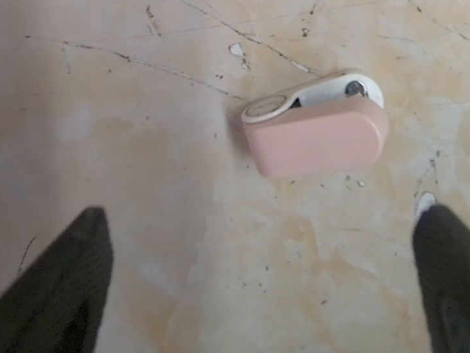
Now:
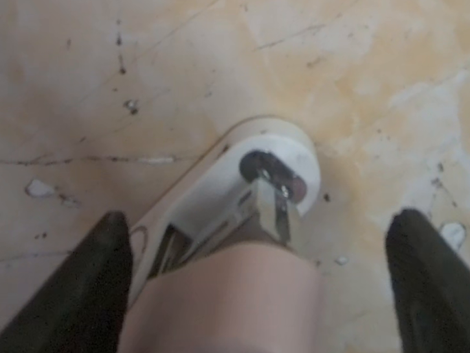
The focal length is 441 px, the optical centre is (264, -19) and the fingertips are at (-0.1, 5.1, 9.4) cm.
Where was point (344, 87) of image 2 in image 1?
[408, 79]
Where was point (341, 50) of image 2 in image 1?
[416, 58]
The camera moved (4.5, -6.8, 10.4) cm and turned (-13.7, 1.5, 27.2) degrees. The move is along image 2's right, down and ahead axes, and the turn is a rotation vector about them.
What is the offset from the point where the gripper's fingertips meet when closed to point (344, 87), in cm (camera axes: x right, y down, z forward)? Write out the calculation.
In image 1: (408, 79)
Lens distortion: small
Corrected for the turn = (408, 79) rotated by (13.7, -1.5, -27.2) degrees = (399, -97)
Parallax in y = -97 - 87 = -184 px
Pixels from centre = -97 - (-19) = -78 px
Depth = (focal length * move down - pixels from centre * move ahead) / parallax = (441 * (-6.8) - (-78) * 10.4) / (-184) = (-2998.8 - (-811.2)) / (-184) = -2187.6 / (-184) = 11.9 cm
Right of the camera ≈ 2.2 cm
Down from the camera ≈ 2.7 cm
Offset = (right, down, depth) - fingertips = (2.2, 2.7, 11.9) - (-0.1, 5.1, 9.4) = (2.3, -2.4, 2.5) cm
Would the fingertips close on that exact spot? no
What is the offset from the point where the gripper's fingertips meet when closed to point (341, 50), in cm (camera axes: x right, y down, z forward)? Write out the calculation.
In image 1: (416, 58)
Lens distortion: small
Corrected for the turn = (416, 58) rotated by (13.7, -1.5, -27.2) degrees = (398, -120)
Parallax in y = -120 - 50 = -170 px
Pixels from centre = -120 - (-19) = -101 px
Depth = (focal length * move down - pixels from centre * move ahead) / parallax = (441 * (-6.8) - (-101) * 10.4) / (-170) = (-2998.8 - (-1050.4)) / (-170) = -1948.4 / (-170) = 11.5 cm
Right of the camera = (x - centre x) * depth / focal length = (341 - 264) * 11.5 / 441 = 2.0 cm
Down from the camera = (y - centre y) * depth / focal length = (50 - (-19)) * 11.5 / 441 = 1.8 cm
Offset = (right, down, depth) - fingertips = (2.0, 1.8, 11.5) - (-0.1, 5.1, 9.4) = (2.1, -3.3, 2.1) cm
Would the fingertips close on that exact spot? no
